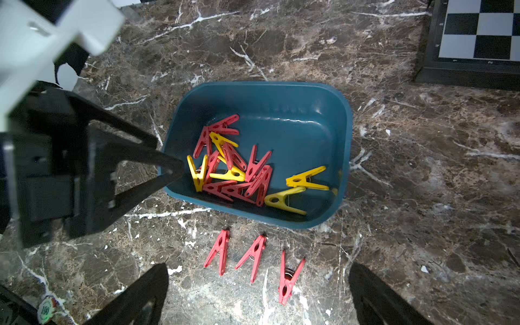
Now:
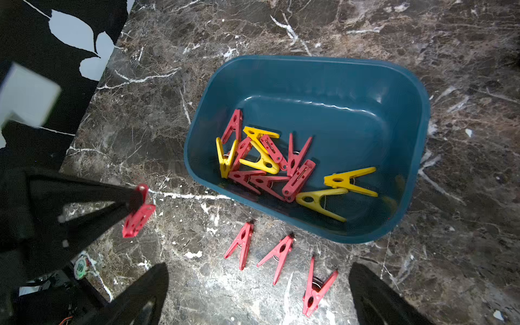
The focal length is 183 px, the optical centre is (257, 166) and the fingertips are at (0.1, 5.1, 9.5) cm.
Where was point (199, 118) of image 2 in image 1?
[170, 139]
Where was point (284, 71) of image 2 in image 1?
[243, 93]
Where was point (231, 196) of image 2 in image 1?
[208, 206]
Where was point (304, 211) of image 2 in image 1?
[272, 210]
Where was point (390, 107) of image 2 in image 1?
[330, 117]
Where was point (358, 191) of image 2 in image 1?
[314, 187]
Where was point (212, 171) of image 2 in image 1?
[187, 187]
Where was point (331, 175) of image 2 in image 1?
[291, 177]
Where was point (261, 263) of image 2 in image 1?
[238, 265]
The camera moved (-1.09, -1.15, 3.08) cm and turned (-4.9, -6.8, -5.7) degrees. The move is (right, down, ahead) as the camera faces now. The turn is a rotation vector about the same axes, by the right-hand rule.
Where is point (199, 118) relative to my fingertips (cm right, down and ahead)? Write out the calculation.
In image 1: (170, 139)
Lens distortion: small
With the camera's turn undone = (170, 139) rotated by (4.9, 6.8, 5.7) degrees = (198, 117)
Parallax in x = 198 - 199 = -1 px, too small to triangulate
Estimated depth ≈ 24.9 cm
Right of the camera ≈ -7.8 cm
Down from the camera ≈ -6.2 cm
Offset = (right, down, depth) - fingertips = (-7.8, -6.2, 24.9) - (0.1, 5.1, 9.5) = (-7.9, -11.3, 15.4) cm
If I closed now, would that point be between the fingertips? no
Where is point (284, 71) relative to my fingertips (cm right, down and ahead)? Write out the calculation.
In image 1: (243, 93)
Lens distortion: small
With the camera's turn undone = (243, 93) rotated by (4.9, 6.8, 5.7) degrees = (273, 74)
Parallax in x = 273 - 284 = -11 px
Pixels from centre = 273 - 257 = 16 px
Depth = (focal length × move right - pixels from centre × move ahead) / parallax = (183 × (-1.09) - 16 × 3.08) / (-11) = (-199.47 - 49.28) / (-11) = -248.75 / (-11) = 22.6 cm
Right of the camera ≈ 3.4 cm
Down from the camera ≈ -11.0 cm
Offset = (right, down, depth) - fingertips = (3.4, -11.0, 22.6) - (0.1, 5.1, 9.5) = (3.3, -16.1, 13.1) cm
If I closed now, would that point be between the fingertips? no
